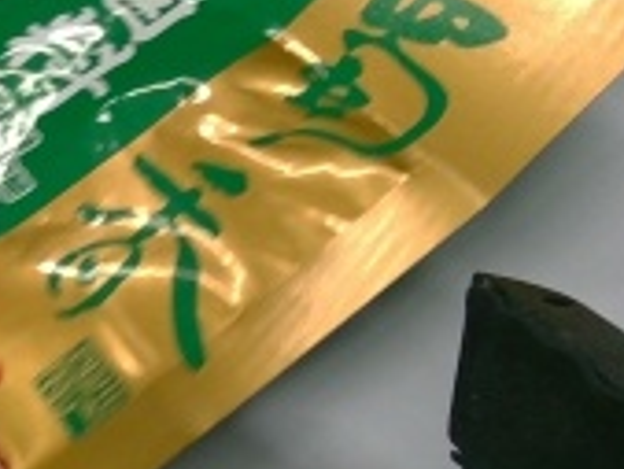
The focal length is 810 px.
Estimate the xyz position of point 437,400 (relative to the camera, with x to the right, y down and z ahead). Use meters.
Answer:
(0.021, 0.029, 0.147)

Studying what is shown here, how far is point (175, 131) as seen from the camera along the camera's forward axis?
169mm

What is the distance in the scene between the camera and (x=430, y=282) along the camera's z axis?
15.8 cm

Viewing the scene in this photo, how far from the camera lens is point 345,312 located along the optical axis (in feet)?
0.491

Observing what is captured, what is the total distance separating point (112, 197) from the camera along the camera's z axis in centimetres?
16.2

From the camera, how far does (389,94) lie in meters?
0.168

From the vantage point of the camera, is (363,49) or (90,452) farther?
(363,49)

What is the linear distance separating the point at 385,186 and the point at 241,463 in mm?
59

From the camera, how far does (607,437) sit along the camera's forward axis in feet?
0.256

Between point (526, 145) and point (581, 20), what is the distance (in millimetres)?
26

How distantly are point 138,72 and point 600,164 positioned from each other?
9.7 centimetres

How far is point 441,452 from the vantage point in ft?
0.468

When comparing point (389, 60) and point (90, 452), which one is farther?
point (389, 60)

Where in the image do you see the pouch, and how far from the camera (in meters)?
(182, 97), 0.173 meters

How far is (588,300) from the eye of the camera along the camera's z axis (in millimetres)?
163

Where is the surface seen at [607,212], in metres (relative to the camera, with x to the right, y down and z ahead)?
(0.055, -0.004, 0.172)

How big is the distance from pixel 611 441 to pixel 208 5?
137 millimetres
